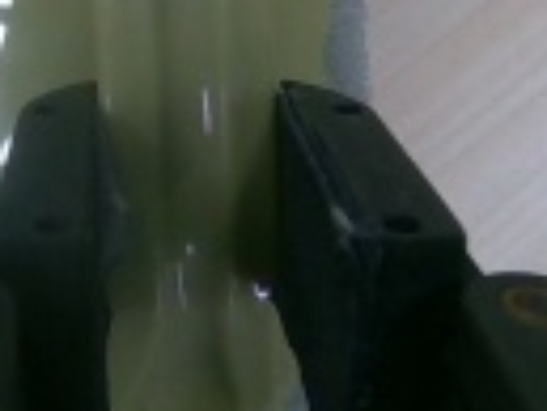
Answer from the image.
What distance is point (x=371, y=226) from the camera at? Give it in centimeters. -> 8.0 cm, roughly.
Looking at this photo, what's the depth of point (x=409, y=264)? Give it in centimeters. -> Point (x=409, y=264) sits about 7.9 cm away.
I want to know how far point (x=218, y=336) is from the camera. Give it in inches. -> The depth is 4.3 in.
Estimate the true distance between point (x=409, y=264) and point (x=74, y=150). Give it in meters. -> It's about 0.032 m.
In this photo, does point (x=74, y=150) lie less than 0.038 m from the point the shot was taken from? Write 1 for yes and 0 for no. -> 0
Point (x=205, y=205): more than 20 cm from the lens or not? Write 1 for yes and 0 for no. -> 0
